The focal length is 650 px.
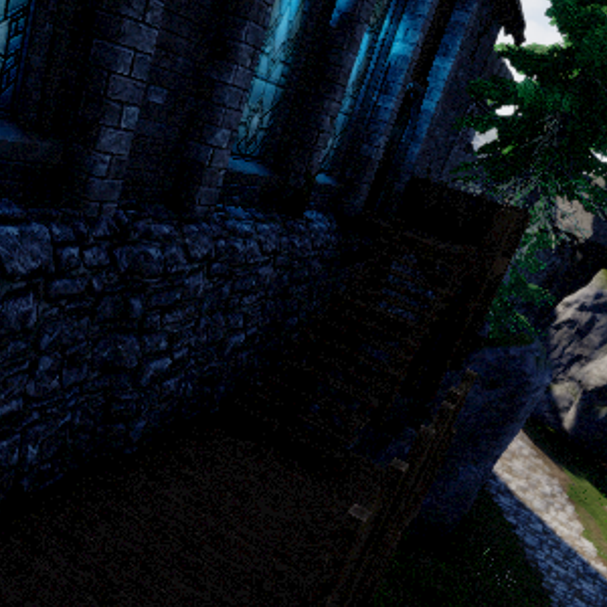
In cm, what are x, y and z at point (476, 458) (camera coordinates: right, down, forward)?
(455, 421, 1776)

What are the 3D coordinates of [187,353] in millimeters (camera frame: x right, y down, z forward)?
(-1613, 688, 8647)

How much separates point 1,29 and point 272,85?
4872mm

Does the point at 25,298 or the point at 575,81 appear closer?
the point at 25,298

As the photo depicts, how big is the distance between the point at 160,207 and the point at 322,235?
4652mm

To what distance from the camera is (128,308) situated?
23.9ft

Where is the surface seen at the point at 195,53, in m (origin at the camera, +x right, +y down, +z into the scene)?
(-1.29, -2.87, 7.59)

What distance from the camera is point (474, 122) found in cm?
1750

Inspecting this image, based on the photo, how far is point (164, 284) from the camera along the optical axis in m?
7.62

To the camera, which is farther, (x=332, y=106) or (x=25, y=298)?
(x=332, y=106)

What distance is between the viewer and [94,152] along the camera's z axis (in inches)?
244

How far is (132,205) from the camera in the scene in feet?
24.7

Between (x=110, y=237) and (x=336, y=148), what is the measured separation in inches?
268

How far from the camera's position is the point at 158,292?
7629 millimetres

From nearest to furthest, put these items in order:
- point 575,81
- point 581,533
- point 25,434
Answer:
point 25,434 → point 575,81 → point 581,533

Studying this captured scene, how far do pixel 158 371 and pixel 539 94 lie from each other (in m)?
12.5

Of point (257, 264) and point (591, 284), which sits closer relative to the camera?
point (257, 264)

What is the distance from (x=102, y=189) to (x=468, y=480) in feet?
45.7

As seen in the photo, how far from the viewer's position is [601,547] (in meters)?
21.7

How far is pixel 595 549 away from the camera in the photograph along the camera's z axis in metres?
21.4

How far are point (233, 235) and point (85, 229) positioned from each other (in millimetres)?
2993

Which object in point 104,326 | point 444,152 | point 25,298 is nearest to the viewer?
point 25,298

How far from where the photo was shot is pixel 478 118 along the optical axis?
17435mm
